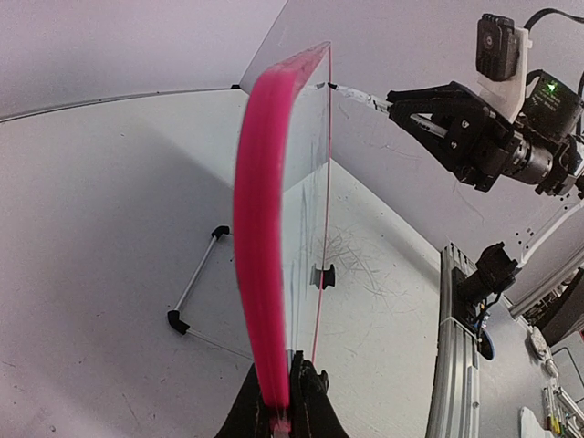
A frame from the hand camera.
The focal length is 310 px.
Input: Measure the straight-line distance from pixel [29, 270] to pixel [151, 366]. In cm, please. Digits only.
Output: 14.5
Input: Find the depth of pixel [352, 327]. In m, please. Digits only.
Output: 0.392
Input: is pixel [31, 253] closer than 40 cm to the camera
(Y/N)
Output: Y.
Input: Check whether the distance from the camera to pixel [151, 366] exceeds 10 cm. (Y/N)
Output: Y.
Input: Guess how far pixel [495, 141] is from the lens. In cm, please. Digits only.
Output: 20.9
